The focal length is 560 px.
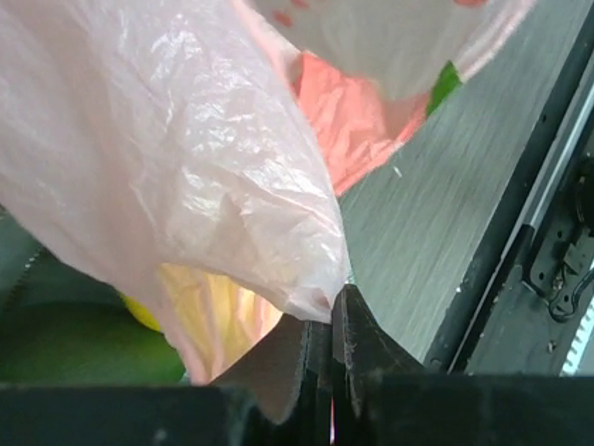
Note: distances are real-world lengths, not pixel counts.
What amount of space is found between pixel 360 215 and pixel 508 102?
0.542 ft

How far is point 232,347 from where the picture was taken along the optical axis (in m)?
0.150

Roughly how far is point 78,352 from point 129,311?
34 mm

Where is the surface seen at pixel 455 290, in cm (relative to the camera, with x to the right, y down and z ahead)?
(11.8, 5.0, 40.6)

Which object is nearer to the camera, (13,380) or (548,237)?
(13,380)

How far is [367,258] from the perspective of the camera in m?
0.367

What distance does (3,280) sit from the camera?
0.256 metres

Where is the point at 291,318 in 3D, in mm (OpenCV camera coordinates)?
(-1, 19, 110)

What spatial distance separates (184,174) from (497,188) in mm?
337

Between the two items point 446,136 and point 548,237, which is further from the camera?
point 548,237

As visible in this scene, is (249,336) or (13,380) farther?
(13,380)

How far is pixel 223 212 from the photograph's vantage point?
0.457 ft

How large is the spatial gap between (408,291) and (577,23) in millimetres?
286

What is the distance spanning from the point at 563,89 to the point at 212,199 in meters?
0.433

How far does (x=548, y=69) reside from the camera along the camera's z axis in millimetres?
444

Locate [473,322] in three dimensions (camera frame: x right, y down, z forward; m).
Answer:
(0.142, 0.080, 0.435)

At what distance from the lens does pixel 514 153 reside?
429mm

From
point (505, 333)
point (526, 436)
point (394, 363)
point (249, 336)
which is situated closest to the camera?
point (526, 436)

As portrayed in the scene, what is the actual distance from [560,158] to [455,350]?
0.615 ft

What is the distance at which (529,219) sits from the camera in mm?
447

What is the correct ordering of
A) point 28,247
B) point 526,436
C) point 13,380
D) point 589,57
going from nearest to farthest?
point 526,436, point 13,380, point 28,247, point 589,57

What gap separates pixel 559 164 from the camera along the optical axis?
0.456 metres

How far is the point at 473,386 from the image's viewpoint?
1.32 inches
